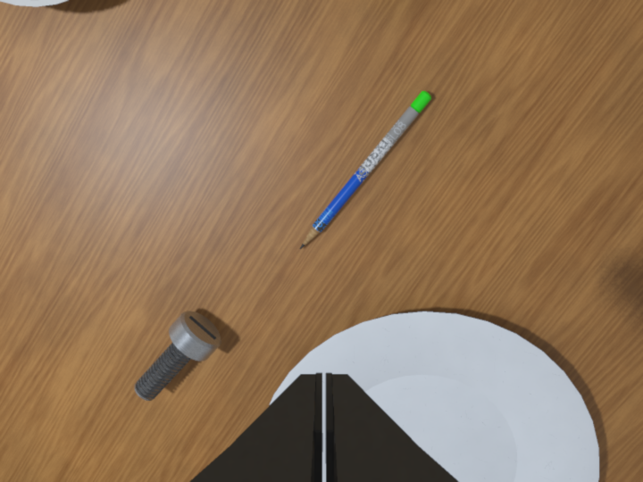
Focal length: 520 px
The Euclidean distance from the surface at [115, 205] to the plate at pixel [465, 396] measures 248 mm.
The pen at pixel [368, 165] appears at a camera distance of 299 mm.
From the viewpoint of this photo, the bolt at pixel [185, 345] is 304 mm away.
The distance from the camera to the plate at pixel [465, 396] comes out to 326 mm.
